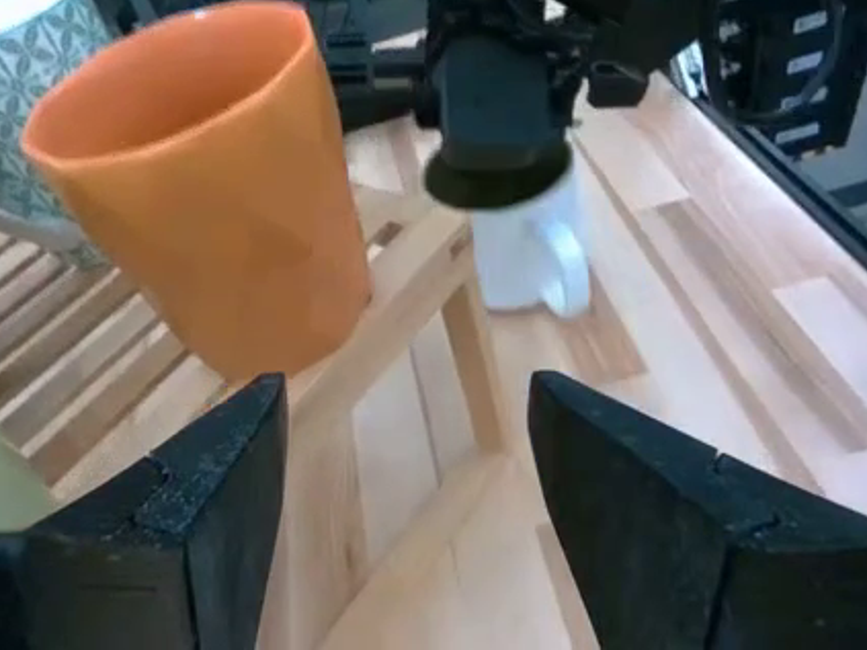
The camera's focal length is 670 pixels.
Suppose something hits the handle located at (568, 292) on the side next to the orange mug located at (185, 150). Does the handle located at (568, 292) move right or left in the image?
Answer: Right
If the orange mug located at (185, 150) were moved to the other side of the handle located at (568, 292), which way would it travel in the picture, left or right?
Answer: Right
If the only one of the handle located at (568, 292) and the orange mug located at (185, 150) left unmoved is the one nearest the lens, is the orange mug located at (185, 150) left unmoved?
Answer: Yes
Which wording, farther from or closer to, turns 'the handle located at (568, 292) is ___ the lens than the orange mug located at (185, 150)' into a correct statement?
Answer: Farther from
